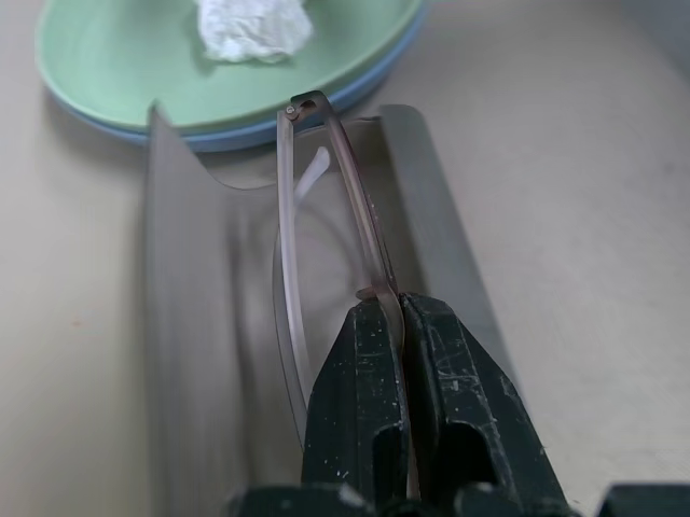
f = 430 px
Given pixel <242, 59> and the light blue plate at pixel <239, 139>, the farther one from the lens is pixel <242, 59>.
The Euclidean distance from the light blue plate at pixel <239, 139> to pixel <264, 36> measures 0.06 metres.
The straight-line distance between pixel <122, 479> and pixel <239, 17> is 0.20 metres.
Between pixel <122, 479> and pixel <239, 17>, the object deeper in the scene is pixel <239, 17>.
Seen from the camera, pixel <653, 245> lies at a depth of 0.14 metres.
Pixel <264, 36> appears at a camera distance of 0.20 metres.
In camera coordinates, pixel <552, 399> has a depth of 0.13 metres.
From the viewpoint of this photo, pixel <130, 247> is 0.17 metres away.
